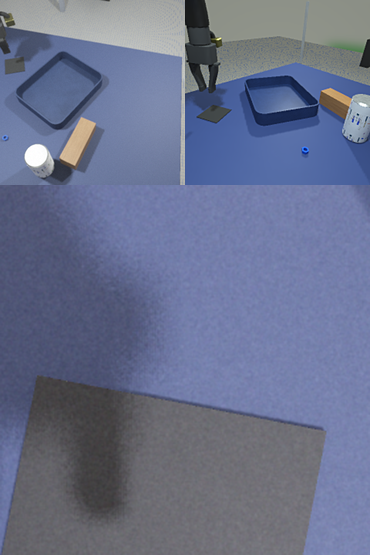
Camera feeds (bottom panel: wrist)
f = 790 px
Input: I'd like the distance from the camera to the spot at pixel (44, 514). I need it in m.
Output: 0.206 m or so.
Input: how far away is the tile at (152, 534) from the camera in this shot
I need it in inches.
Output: Somewhere near 8.1 in.
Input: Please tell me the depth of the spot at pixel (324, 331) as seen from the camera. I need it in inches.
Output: The spot at pixel (324, 331) sits about 8.3 in away.
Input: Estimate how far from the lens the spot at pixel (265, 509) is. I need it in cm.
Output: The spot at pixel (265, 509) sits about 20.6 cm away.
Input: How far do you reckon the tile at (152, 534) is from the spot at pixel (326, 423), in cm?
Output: The distance is about 5.5 cm.
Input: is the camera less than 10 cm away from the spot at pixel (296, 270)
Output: No.
